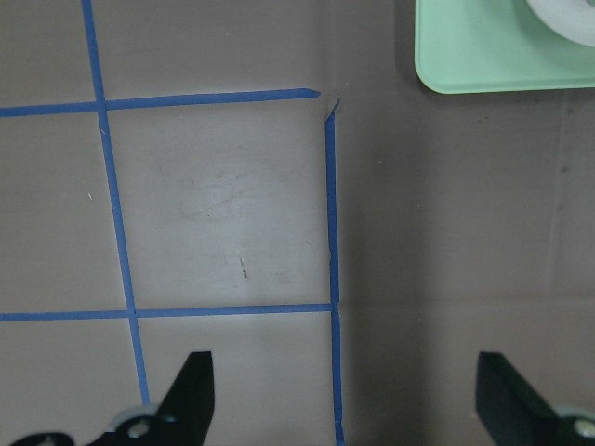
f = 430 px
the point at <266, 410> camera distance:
0.527m
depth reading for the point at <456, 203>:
0.463m
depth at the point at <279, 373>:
0.516m
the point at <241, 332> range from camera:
0.505m
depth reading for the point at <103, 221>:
0.481m
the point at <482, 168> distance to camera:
0.454m
